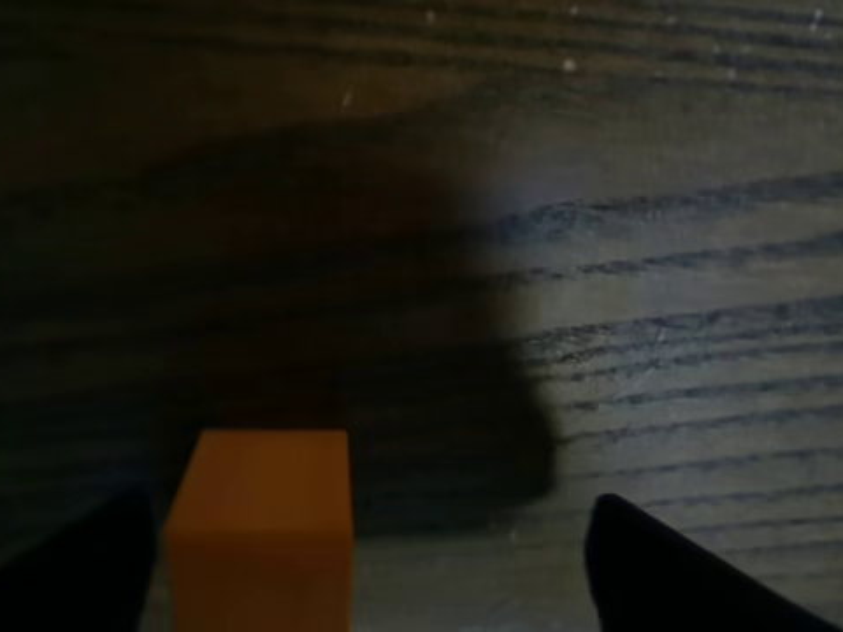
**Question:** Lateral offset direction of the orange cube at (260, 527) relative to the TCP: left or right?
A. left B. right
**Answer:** A

